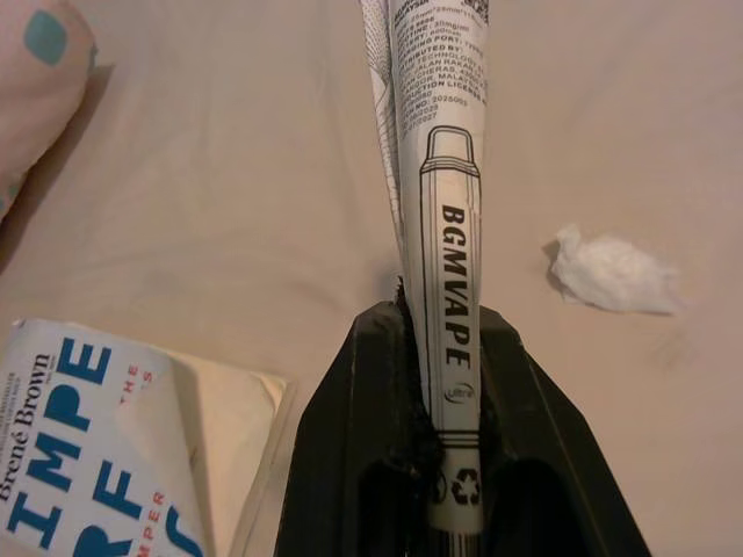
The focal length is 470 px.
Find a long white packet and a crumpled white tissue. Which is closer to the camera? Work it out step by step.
Long white packet: pixel (447, 174), depth ≈ 7.1 cm
Crumpled white tissue: pixel (614, 273), depth ≈ 26.1 cm
Comparison: 7.1 < 26.1
Closer to the camera: long white packet
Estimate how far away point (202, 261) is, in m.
0.355
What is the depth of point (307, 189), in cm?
36.1
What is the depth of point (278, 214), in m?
0.358
